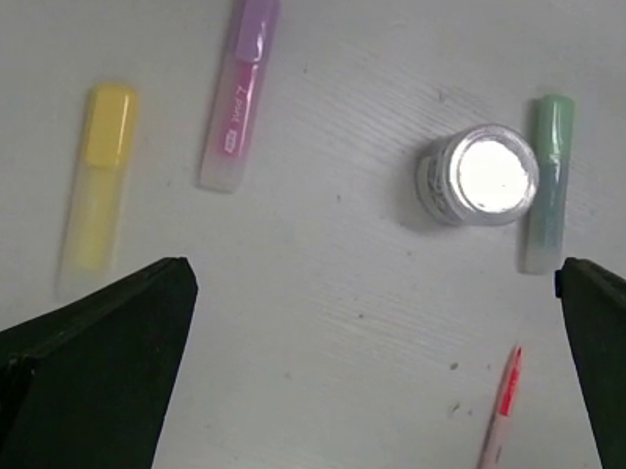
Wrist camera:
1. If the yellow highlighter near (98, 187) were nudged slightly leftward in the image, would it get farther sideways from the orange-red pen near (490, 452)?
Yes.
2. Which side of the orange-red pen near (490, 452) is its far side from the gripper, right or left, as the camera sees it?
Right.
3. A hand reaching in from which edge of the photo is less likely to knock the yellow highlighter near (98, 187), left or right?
Right.
